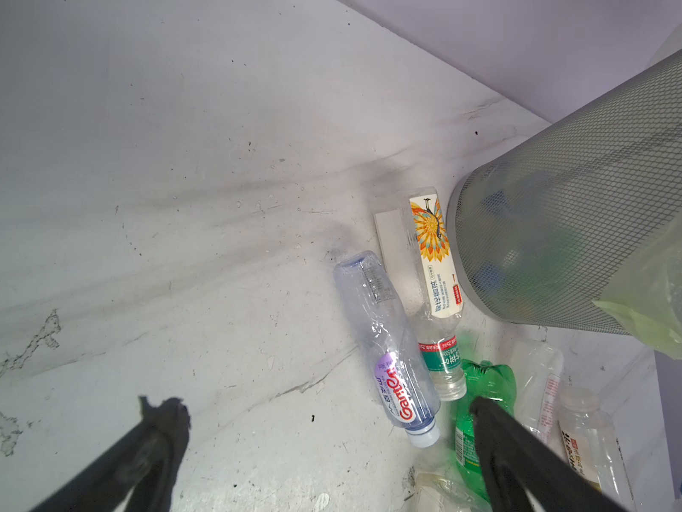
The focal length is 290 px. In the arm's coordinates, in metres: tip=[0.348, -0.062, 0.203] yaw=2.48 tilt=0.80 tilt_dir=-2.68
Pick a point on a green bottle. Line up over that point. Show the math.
Green bottle: at (491, 381)
Spot straight below the gripper: (250, 358)
Gap right in the image ≈ 0.249 m
Gap up in the image ≈ -0.029 m
Image right, in the arm's axes = (cos(yaw), sin(yaw)) = (cos(2.48), sin(2.48)) = (-0.789, 0.614)
Image up, in the arm's axes = (-sin(yaw), cos(yaw)) = (-0.614, -0.789)
Move = gap right × image right + gap up × image up = 0.249 × (-0.789, 0.614) + (-0.029) × (-0.614, -0.789) = (-0.179, 0.176) m
Goal = tip + move = (0.348, -0.062) + (-0.179, 0.176) = (0.169, 0.114) m
Length of the move = √((-0.179)² + 0.176²) = 0.251 m
Lined up already (within 0.02 m)? 0.251 ≥ 0.02, so no
